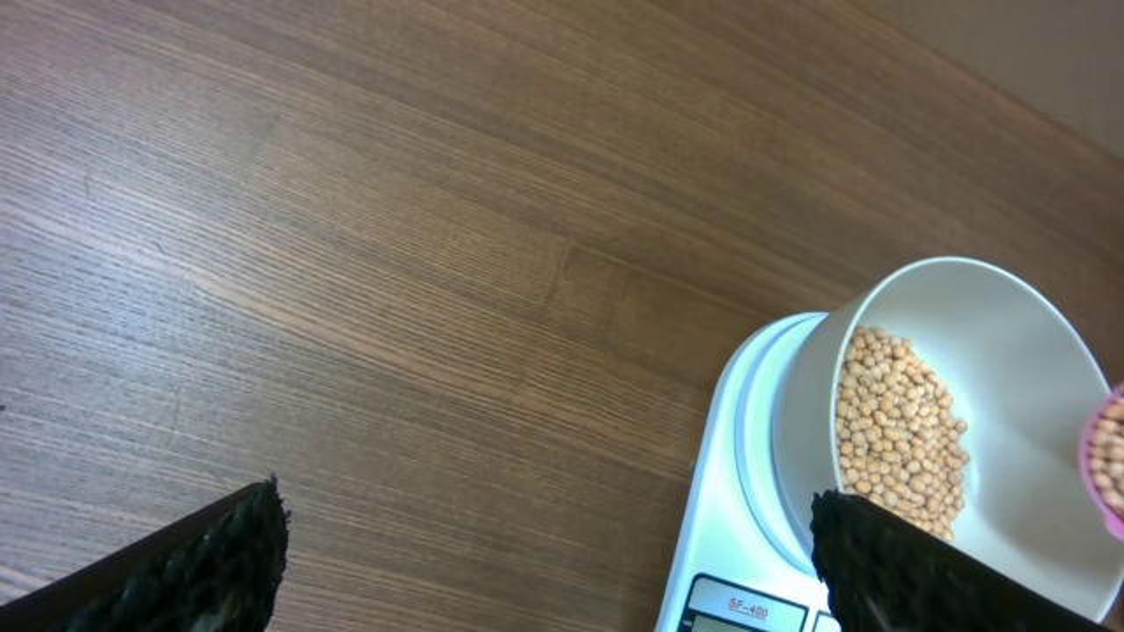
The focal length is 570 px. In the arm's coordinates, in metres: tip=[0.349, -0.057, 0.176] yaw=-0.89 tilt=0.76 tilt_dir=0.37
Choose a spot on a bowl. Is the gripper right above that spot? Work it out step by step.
Bowl: pixel (1008, 357)
Where the gripper would land: (449, 486)
Offset right in the picture ≈ 0.273 m
Offset up in the picture ≈ 0.064 m
Picture right, in the arm's axes = (cos(yaw), sin(yaw)) = (cos(-0.89), sin(-0.89)) = (0.629, -0.777)
Picture up, in the arm's axes = (-sin(yaw), cos(yaw)) = (0.777, 0.629)
Move = offset right × picture right + offset up × picture up = 0.273 × (0.629, -0.777) + 0.064 × (0.777, 0.629) = (0.221, -0.172) m
Goal = tip + move = (0.349, -0.057) + (0.221, -0.172) = (0.570, -0.229) m
Length of the move = √(0.221² + (-0.172)²) = 0.280 m
Lined up (within 0.02 m)? 0.280 ≥ 0.02, so no
